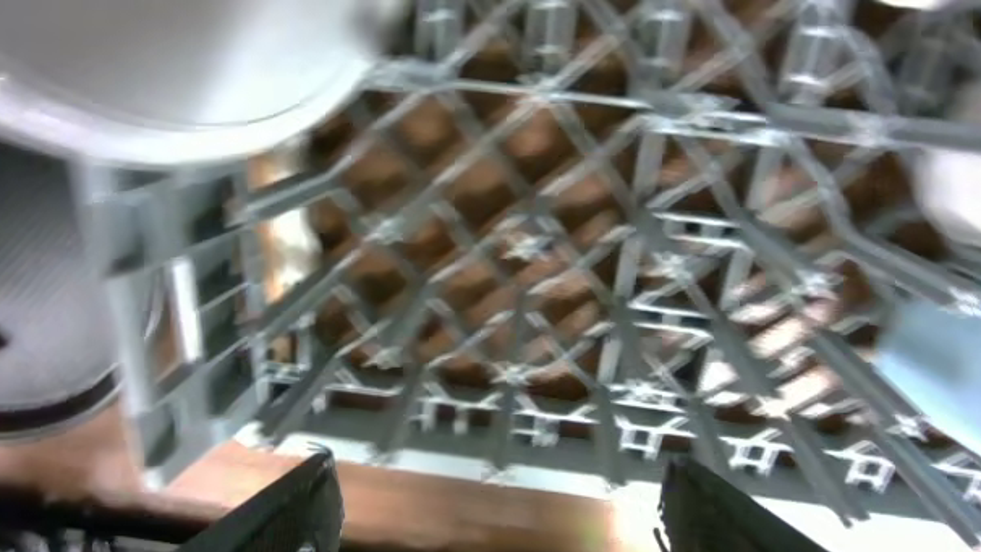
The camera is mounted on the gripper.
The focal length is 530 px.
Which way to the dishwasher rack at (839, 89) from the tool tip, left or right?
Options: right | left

right

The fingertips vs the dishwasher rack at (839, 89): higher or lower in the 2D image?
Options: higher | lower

lower

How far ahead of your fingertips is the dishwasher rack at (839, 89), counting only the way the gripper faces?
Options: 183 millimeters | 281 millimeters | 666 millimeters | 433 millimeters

183 millimeters

